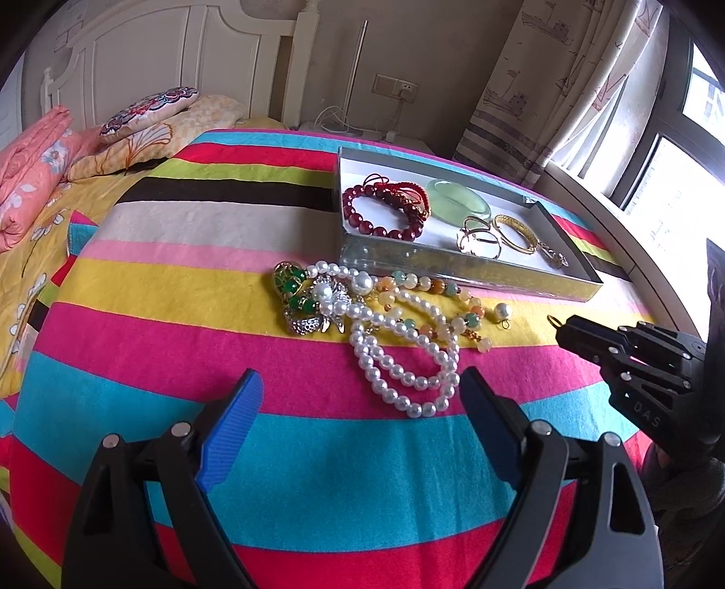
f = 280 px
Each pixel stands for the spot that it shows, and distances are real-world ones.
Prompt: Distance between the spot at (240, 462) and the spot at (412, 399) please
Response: Roughly 9.1 cm in a straight line.

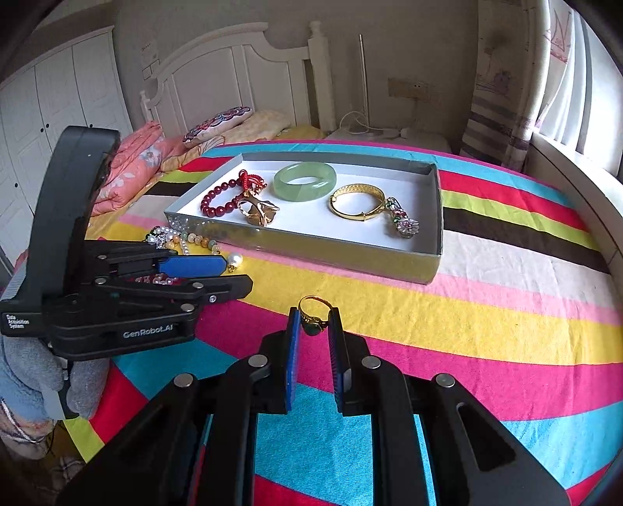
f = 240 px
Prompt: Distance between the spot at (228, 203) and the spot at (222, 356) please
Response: Roughly 18.1 cm in a straight line.

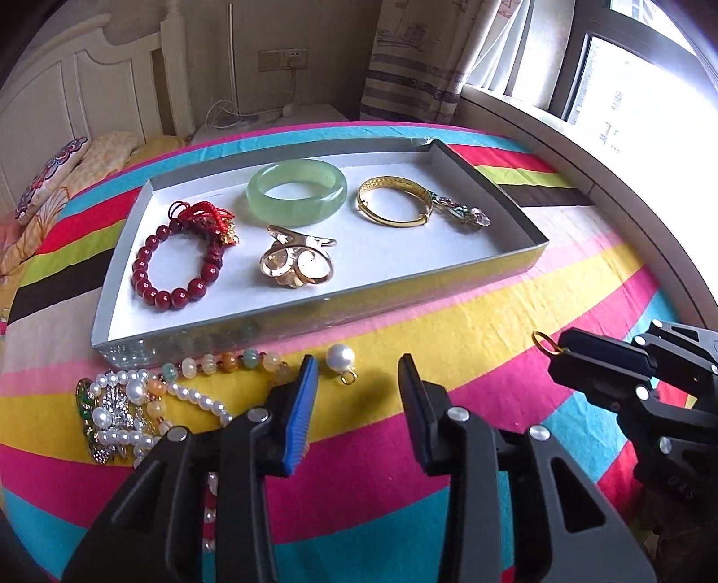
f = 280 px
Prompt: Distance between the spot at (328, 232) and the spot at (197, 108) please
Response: Roughly 98.3 cm in a straight line.

